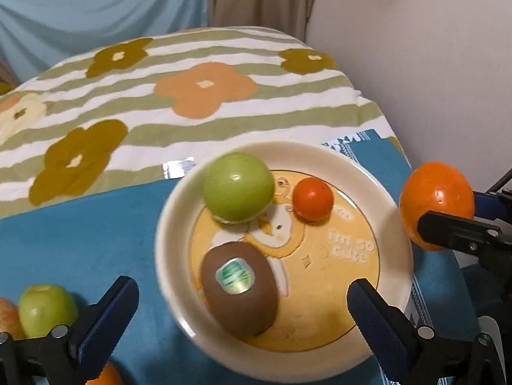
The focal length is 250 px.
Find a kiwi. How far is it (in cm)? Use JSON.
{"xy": [239, 293], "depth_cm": 14.1}
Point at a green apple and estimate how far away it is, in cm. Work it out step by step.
Location: (239, 191)
Edge pixels: (233, 151), (243, 223)
Size in pixels = √((243 - 233)² + (223 - 151)²) = 73 px
Physical size ≈ 5.4 cm
Distance from the camera = focal length · physical size / size in pixels = 250 · 5.4 / 73 = 18.5 cm
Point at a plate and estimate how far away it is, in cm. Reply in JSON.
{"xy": [174, 202], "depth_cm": 18.2}
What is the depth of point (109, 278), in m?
0.181
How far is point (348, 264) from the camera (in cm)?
19.1
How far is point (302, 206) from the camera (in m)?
0.195
